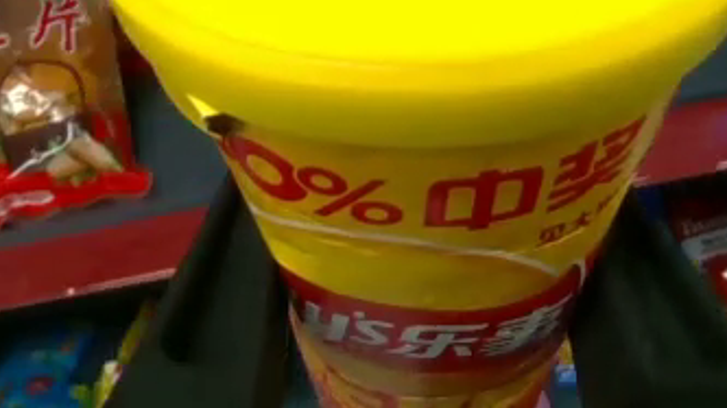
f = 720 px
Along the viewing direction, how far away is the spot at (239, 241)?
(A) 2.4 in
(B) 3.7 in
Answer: (B) 3.7 in
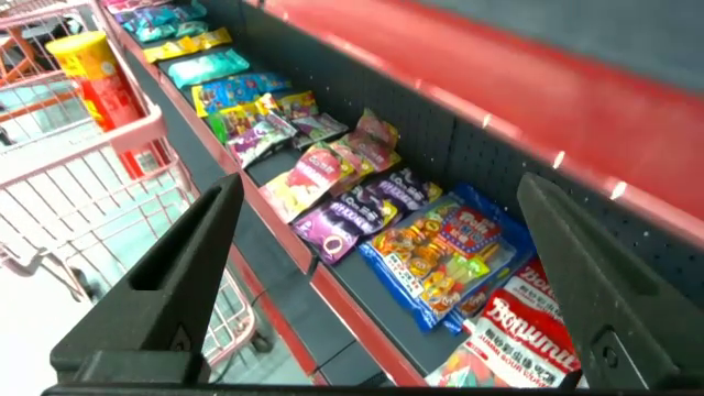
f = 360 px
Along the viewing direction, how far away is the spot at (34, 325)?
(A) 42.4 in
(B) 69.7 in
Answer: (A) 42.4 in
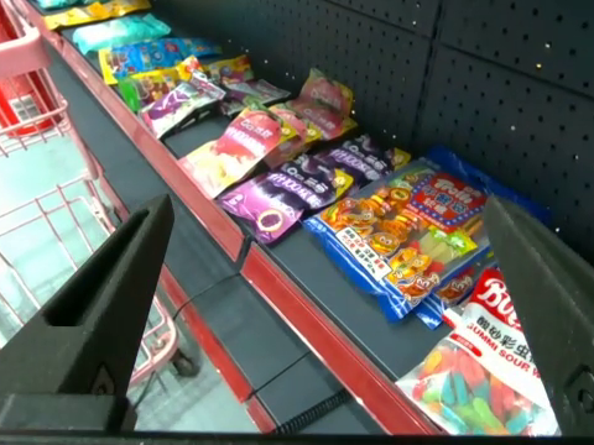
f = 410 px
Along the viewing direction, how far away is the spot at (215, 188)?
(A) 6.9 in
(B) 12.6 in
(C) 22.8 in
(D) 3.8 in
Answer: (C) 22.8 in
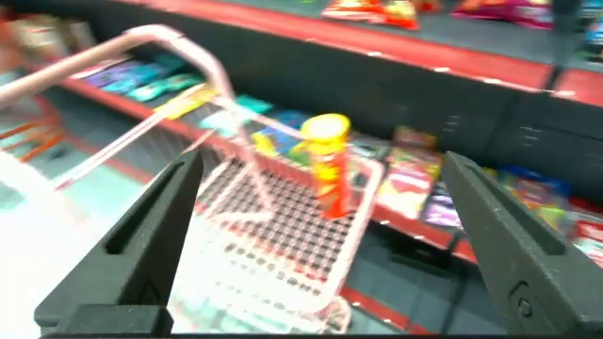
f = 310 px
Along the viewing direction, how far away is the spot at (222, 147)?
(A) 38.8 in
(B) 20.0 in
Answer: (A) 38.8 in
